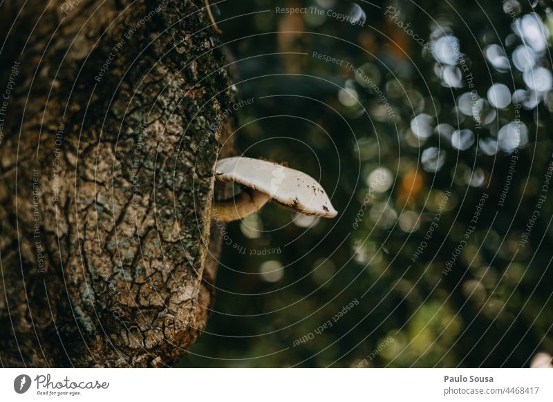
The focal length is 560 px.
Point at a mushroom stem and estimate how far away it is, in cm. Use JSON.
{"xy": [239, 206], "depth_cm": 43.3}
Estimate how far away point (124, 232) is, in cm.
39.4
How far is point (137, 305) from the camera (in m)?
0.40
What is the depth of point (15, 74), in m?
0.43
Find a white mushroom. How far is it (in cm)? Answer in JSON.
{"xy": [269, 188], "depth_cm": 39.0}
